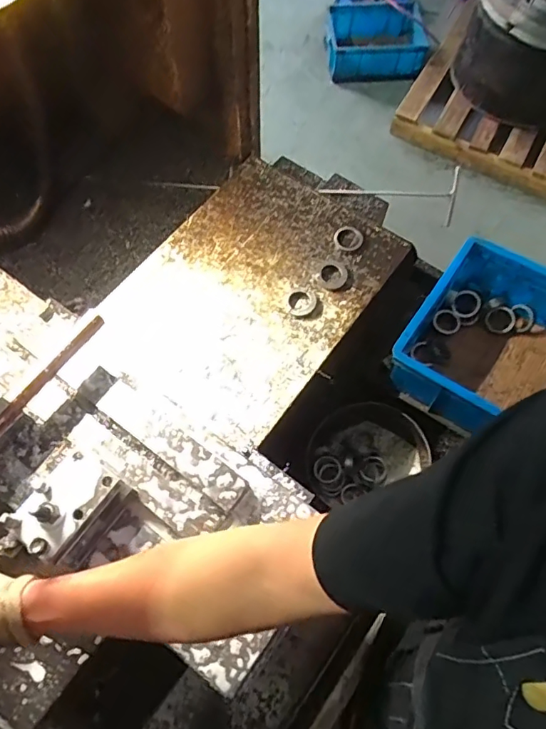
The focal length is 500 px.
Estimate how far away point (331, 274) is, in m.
0.757
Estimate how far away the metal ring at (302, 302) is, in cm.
75.3
